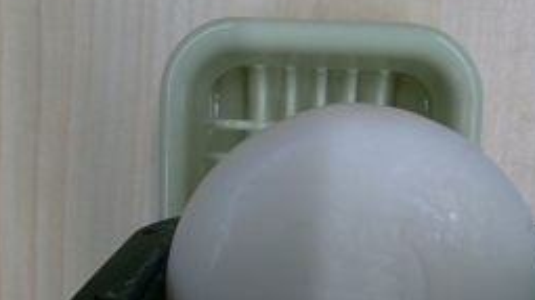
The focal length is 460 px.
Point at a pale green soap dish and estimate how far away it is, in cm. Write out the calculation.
Position in the image: (257, 70)
Opposite edges: (161, 126), (467, 53)
Span in pixels = sqrt((467 - 161)^2 + (126 - 53)^2) = 315 px
Physical span ≈ 8.2 cm
Depth = focal length * physical span / span in pixels = 460 * 8.2 / 315 = 12.0 cm
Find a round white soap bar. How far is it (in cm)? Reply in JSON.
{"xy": [357, 277], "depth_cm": 6.7}
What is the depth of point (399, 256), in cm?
6.7
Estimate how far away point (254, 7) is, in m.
0.146
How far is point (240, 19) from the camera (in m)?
0.119
